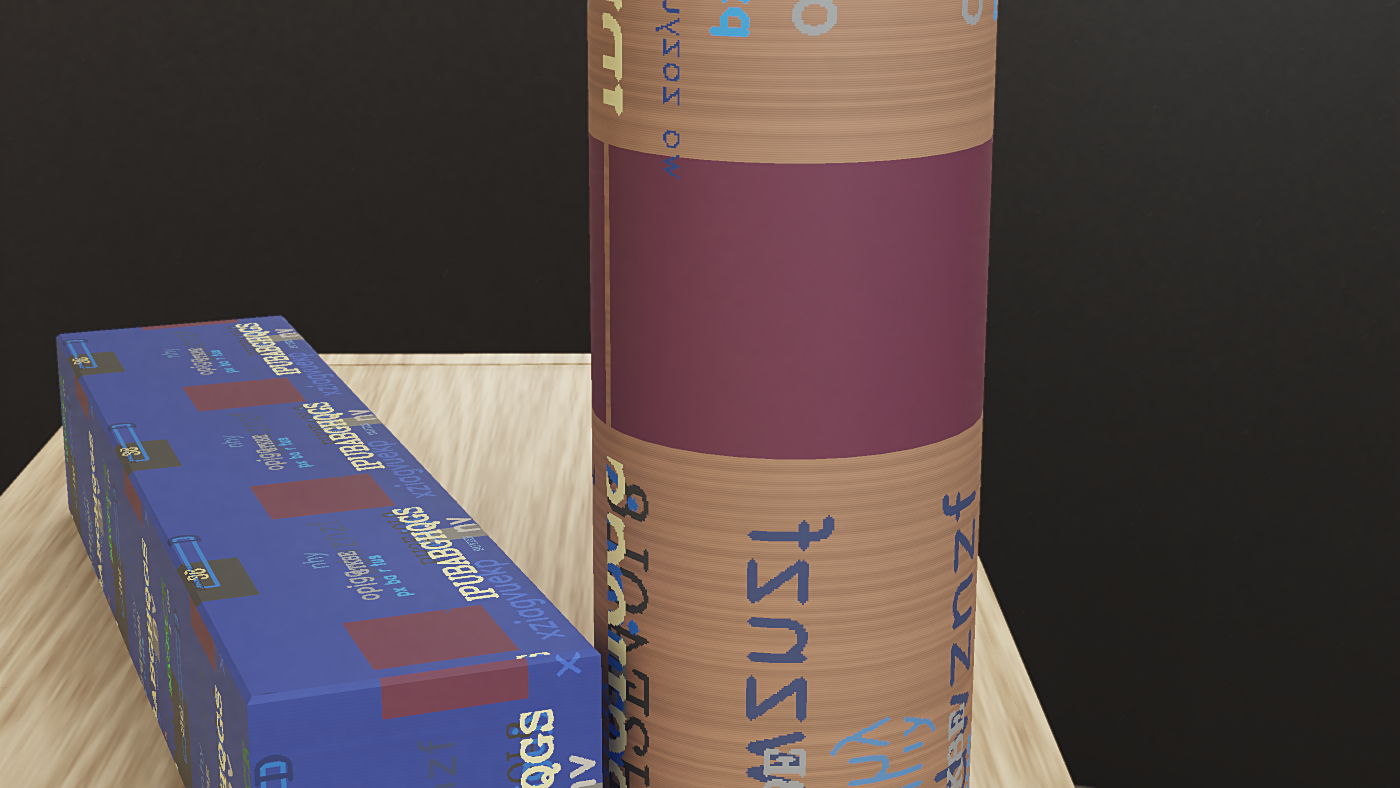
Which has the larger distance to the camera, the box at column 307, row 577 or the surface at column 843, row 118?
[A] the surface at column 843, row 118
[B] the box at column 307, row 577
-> B
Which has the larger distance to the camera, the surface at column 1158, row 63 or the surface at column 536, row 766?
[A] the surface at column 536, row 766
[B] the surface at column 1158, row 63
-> B
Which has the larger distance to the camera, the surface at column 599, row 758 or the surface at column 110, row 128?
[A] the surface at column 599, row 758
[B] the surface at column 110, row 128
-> B
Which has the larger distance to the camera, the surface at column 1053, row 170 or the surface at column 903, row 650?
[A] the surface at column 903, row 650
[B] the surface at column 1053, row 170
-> B
